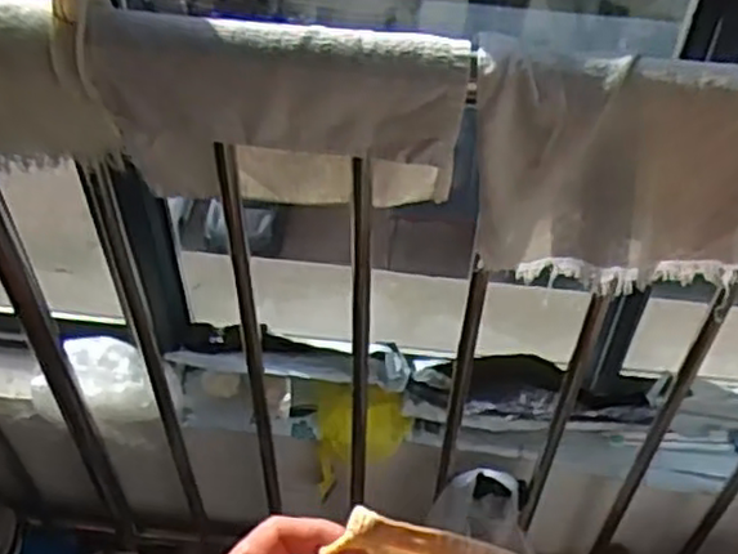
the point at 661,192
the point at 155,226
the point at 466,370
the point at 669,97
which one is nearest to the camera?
the point at 669,97

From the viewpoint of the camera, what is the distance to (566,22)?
1088 millimetres

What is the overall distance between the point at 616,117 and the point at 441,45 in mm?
155

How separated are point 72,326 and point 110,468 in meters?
0.251

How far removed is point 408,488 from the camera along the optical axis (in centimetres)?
125.4

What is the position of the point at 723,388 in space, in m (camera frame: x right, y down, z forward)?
(0.529, 0.166, 1.261)

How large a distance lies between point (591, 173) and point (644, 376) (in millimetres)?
587

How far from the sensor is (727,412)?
1.244m

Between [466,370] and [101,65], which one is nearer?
[101,65]

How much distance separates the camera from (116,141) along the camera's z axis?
31.73 inches

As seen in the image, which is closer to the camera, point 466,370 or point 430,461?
point 466,370

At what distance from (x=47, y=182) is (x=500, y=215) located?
0.852 metres

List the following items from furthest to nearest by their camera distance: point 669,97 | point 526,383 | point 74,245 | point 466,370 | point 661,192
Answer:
point 74,245 > point 526,383 > point 466,370 > point 661,192 > point 669,97

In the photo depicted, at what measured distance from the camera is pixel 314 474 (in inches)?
50.94

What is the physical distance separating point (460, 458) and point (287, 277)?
1.267ft

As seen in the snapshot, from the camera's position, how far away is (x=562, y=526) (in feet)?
4.460

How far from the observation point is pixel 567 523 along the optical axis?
1358 mm

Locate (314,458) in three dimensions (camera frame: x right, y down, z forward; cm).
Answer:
(-8.0, 26.9, 127.5)

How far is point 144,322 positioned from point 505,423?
512 millimetres

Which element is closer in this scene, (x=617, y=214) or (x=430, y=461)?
(x=617, y=214)

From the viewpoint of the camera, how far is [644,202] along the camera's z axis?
770 millimetres

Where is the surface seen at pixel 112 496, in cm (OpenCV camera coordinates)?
(-40.6, 34.9, 137.6)

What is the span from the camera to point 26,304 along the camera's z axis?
1007 mm
